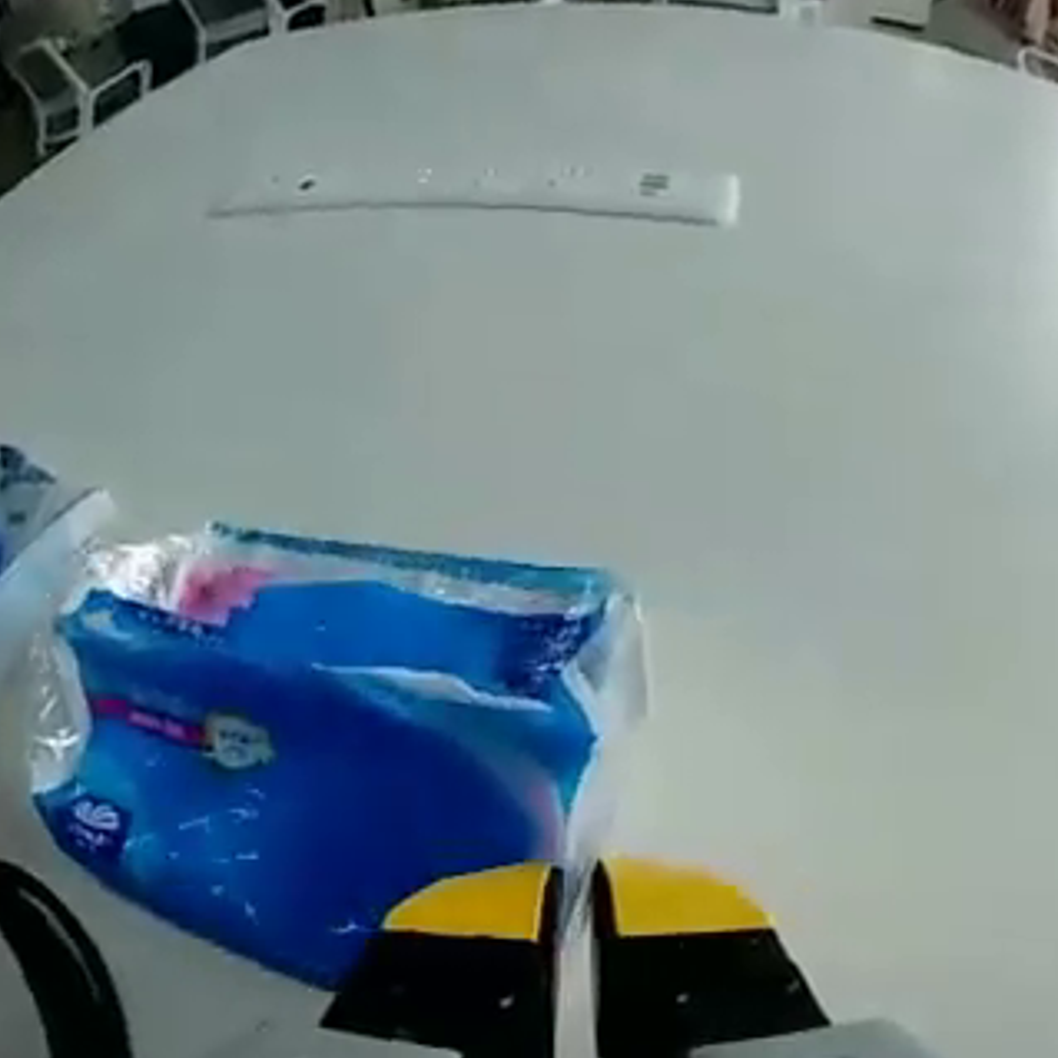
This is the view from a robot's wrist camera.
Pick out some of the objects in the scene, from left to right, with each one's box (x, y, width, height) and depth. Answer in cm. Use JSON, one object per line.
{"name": "white office chair", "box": [10, 40, 139, 119], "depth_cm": 198.9}
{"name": "blue plastic tissue package", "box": [33, 531, 587, 454], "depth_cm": 12.5}
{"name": "white power strip", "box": [212, 166, 528, 63], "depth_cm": 31.1}

